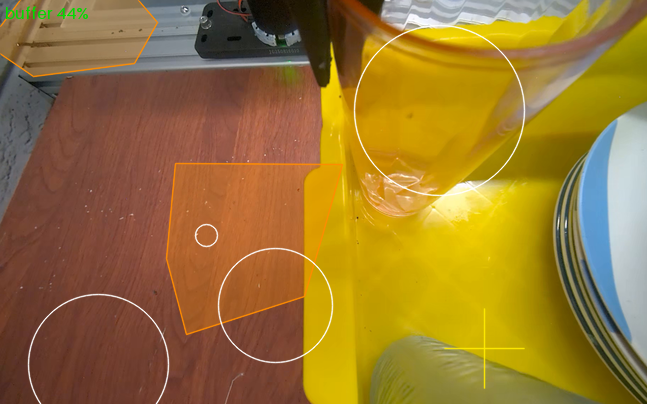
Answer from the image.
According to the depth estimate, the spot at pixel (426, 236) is 18.7 centimeters from the camera.
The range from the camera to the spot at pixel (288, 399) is 16.8 centimeters.
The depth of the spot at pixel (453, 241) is 18.3 centimeters.
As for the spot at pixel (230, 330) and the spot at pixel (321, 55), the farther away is the spot at pixel (230, 330).
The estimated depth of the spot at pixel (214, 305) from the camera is 19.6 centimeters.
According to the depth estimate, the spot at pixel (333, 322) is 9.1 centimeters from the camera.
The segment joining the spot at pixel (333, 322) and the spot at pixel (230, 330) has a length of 13.3 centimeters.
